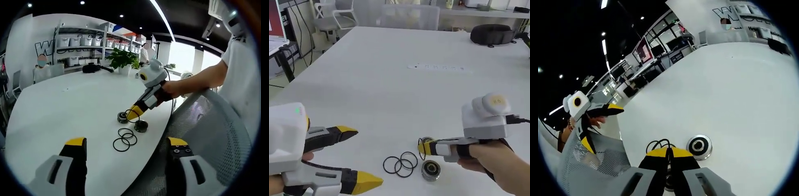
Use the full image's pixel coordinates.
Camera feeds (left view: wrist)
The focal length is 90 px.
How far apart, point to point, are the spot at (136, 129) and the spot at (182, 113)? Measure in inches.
Approx. 7.9 inches
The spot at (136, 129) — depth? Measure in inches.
Approx. 10.1 inches
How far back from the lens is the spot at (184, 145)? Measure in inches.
Approx. 3.1 inches
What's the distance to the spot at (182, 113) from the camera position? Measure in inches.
Approx. 12.1 inches
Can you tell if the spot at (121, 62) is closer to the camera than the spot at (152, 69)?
No
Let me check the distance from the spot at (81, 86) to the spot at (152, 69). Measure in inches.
Approx. 19.4 inches
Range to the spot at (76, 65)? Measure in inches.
Approx. 73.2 inches
